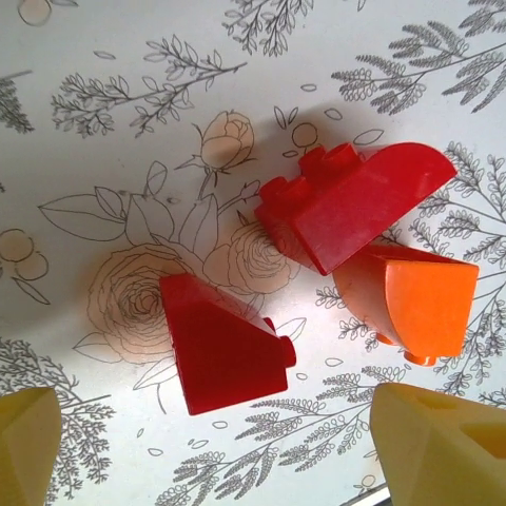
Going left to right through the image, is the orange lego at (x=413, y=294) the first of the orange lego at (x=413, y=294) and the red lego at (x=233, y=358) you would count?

no

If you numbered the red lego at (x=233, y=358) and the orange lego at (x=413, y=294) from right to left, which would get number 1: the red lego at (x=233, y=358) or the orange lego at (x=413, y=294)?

the orange lego

